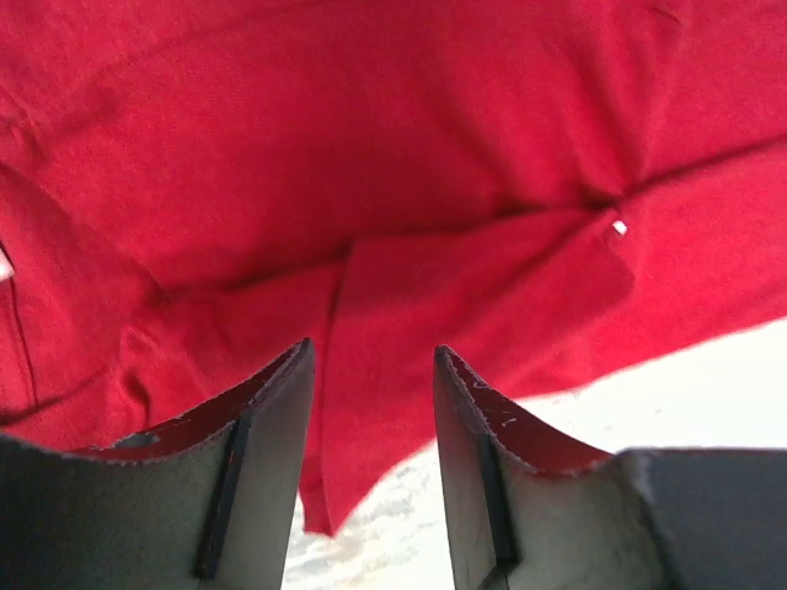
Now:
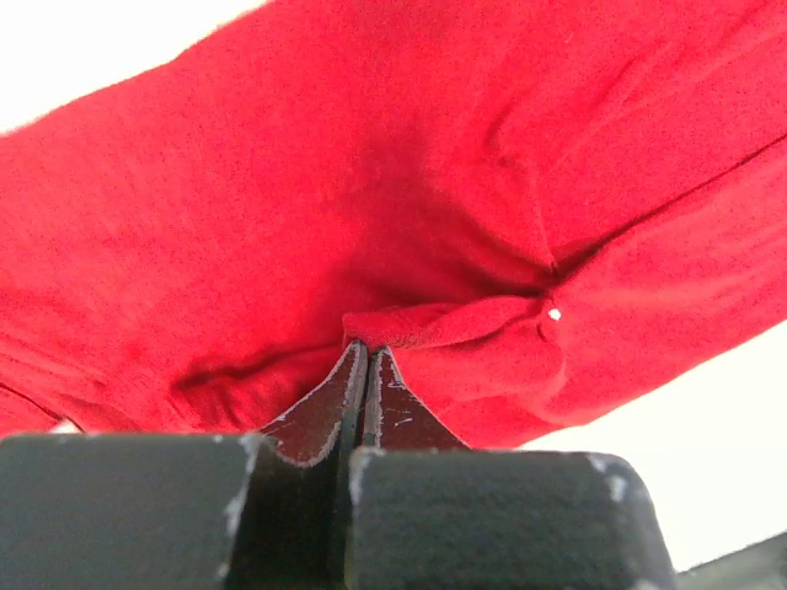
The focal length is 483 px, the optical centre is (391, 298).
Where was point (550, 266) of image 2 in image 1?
[643, 169]
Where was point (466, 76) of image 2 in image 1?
out of view
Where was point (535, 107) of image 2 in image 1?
out of view
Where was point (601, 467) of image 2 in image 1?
on the gripper
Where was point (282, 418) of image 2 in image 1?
on the gripper
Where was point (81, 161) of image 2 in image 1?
out of view
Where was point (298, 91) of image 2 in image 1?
out of view
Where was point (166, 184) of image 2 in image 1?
out of view
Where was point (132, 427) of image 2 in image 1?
[67, 229]
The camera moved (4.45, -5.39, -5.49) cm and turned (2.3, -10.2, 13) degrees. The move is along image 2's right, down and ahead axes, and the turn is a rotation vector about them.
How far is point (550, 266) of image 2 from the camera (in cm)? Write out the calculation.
In image 1: (643, 169)
Lens distortion: small
Without the rotation = (643, 169) rotated by (-2.3, 10.2, -13) degrees = (721, 107)
Parallax in x = 721 − 550 = 171 px
Pixels from centre = 721 − 391 = 330 px
Depth = (focal length × move right − pixels from centre × move ahead) / parallax = (483 × 4.45 − 330 × (-5.49)) / 171 = (2149.35 − (-1811.7)) / 171 = 3961.05 / 171 = 23.2 cm
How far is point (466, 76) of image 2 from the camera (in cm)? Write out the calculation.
In image 1: out of view, so can't triangulate
Estimated depth ≈ 18.3 cm
